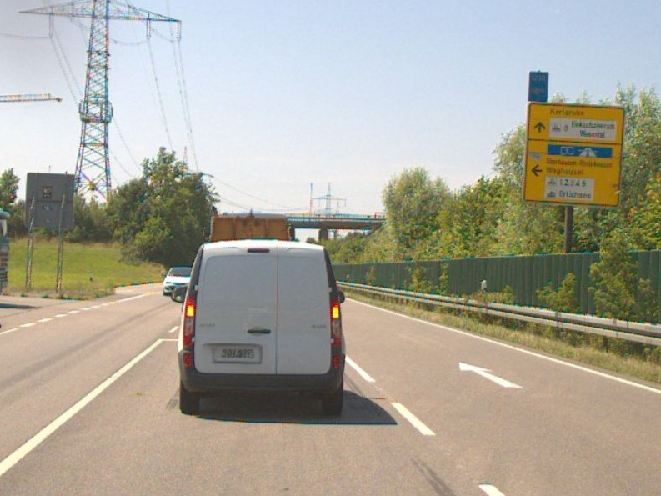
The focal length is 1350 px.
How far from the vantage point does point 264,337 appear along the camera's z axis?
537 inches

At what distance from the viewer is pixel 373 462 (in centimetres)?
1091

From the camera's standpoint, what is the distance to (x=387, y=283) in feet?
218

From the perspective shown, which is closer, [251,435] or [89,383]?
[251,435]

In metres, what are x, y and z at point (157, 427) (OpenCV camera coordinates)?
(-1.65, 1.64, 12.84)

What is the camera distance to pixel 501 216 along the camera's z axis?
52091 millimetres

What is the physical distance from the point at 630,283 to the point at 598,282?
67 cm

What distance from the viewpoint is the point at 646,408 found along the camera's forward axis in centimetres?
1563

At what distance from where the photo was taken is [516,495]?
9.37m

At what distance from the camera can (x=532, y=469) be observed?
10.6 metres

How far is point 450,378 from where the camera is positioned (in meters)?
19.2

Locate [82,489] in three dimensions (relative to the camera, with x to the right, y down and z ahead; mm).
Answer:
(-1698, 1576, 9116)

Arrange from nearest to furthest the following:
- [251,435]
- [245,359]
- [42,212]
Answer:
1. [251,435]
2. [245,359]
3. [42,212]

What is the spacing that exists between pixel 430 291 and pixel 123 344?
25479mm

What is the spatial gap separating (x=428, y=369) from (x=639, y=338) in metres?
4.35

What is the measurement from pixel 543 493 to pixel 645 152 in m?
28.9

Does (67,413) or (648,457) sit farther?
(67,413)

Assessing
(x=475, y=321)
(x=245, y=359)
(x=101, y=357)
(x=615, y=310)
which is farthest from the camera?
(x=475, y=321)

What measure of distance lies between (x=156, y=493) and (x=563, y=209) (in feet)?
108

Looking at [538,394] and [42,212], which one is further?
[42,212]

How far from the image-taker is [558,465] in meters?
10.8

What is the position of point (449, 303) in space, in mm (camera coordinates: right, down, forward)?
(3858, 1736, 43998)

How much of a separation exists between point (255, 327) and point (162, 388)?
3.69m
